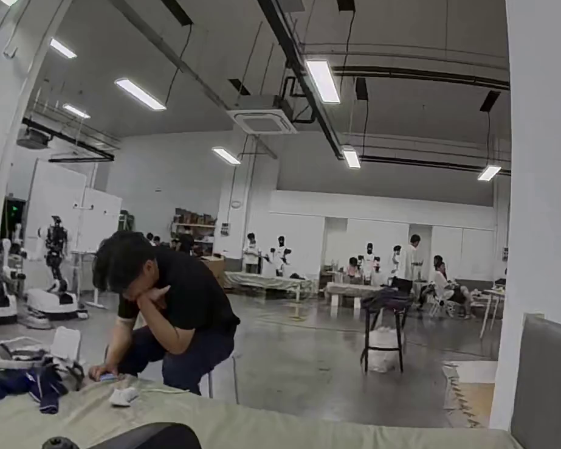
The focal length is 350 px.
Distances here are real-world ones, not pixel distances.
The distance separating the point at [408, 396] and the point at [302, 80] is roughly fifteen feet.
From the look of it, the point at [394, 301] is ten feet from the camera.
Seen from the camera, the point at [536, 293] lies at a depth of three feet.
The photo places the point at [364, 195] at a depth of twenty-seven feet.
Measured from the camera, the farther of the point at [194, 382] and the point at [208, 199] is the point at [208, 199].
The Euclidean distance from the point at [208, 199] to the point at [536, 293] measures twenty-nine feet.
